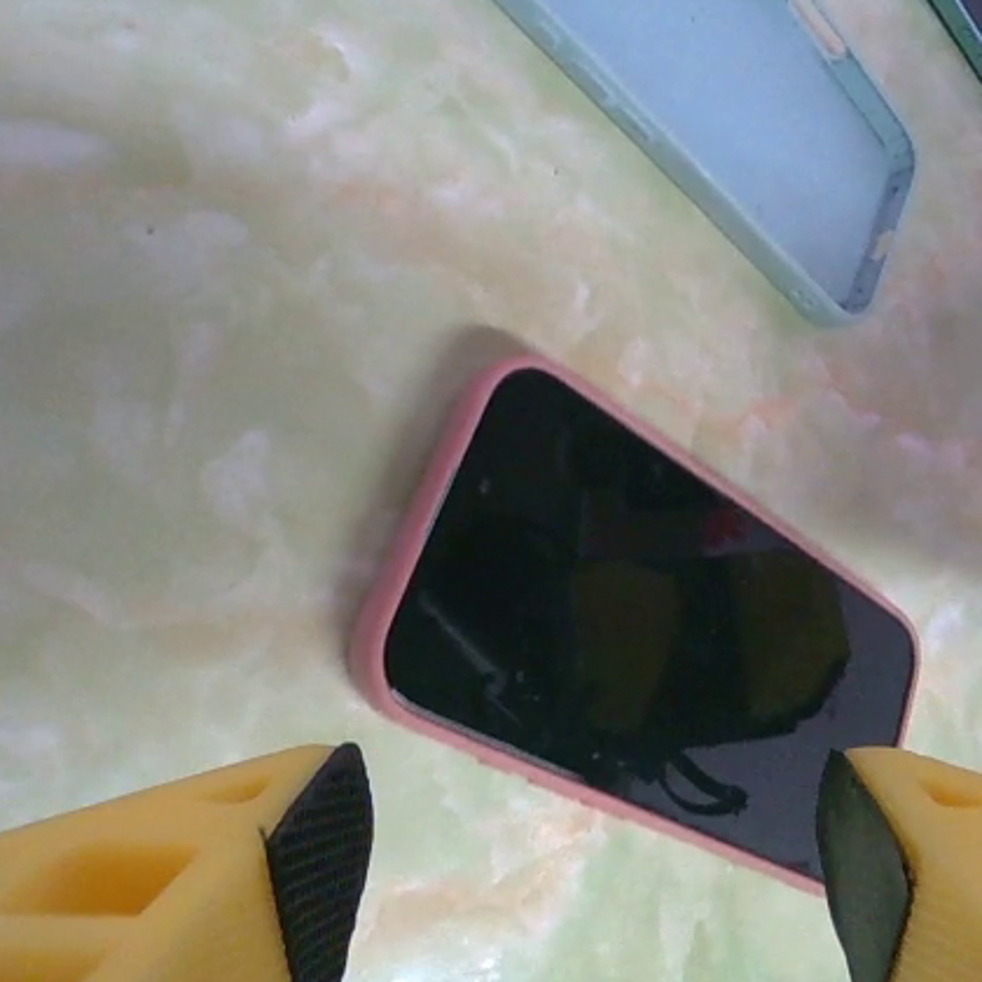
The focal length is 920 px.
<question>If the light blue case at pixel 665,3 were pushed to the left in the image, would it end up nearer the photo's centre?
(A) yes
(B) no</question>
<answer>(A)</answer>
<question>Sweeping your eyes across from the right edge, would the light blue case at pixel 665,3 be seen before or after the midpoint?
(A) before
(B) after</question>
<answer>(A)</answer>
